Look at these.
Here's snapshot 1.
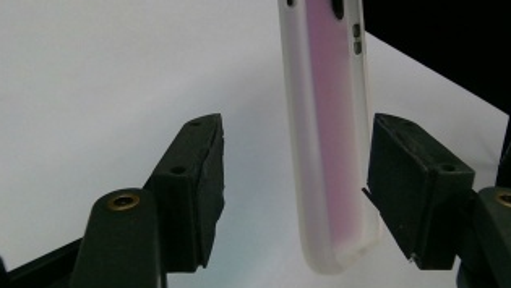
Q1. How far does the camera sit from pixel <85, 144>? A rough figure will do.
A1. approximately 249 mm

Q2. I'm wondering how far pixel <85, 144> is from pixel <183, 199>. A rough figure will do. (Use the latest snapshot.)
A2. approximately 201 mm

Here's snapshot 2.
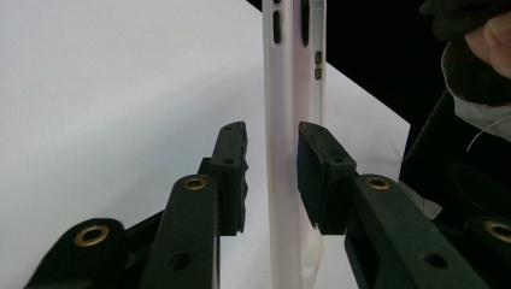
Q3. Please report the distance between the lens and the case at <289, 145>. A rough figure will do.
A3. approximately 96 mm

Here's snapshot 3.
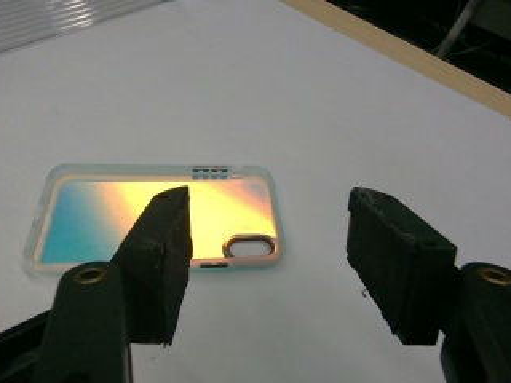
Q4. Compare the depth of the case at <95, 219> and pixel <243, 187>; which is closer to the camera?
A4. the case at <95, 219>

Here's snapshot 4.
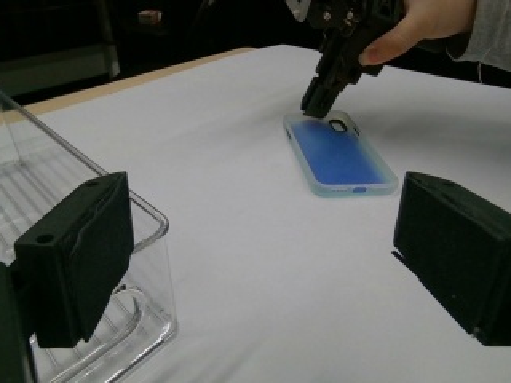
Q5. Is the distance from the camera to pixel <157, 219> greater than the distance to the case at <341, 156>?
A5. no

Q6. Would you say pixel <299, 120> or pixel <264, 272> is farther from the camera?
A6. pixel <299, 120>

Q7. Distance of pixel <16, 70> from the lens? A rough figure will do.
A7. approximately 1423 mm

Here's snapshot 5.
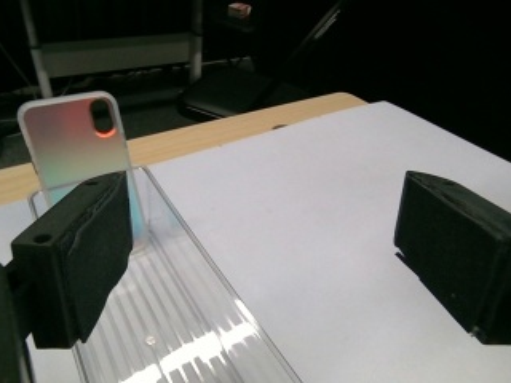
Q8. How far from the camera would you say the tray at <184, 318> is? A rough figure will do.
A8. approximately 285 mm

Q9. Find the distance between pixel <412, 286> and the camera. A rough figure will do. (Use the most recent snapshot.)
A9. approximately 346 mm

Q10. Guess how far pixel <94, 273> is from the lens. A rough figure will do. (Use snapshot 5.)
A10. approximately 79 mm

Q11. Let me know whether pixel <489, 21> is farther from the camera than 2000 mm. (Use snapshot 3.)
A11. no

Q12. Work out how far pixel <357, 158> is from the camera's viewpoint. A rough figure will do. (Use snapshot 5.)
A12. approximately 518 mm

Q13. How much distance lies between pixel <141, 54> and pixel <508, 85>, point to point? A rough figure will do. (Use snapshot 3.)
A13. approximately 1778 mm

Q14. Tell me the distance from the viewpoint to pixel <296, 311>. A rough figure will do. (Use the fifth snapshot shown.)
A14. approximately 305 mm

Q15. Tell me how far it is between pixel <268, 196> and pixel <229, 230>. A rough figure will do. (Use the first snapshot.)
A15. approximately 42 mm

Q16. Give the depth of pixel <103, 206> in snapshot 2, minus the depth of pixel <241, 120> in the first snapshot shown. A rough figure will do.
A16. -127 mm

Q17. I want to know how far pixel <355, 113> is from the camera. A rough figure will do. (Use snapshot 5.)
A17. approximately 634 mm

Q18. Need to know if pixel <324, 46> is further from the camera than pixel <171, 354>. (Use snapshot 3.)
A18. yes

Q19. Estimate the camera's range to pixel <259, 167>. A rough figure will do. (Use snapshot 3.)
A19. approximately 255 mm

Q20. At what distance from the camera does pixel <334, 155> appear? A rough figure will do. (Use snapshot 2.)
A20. approximately 82 mm

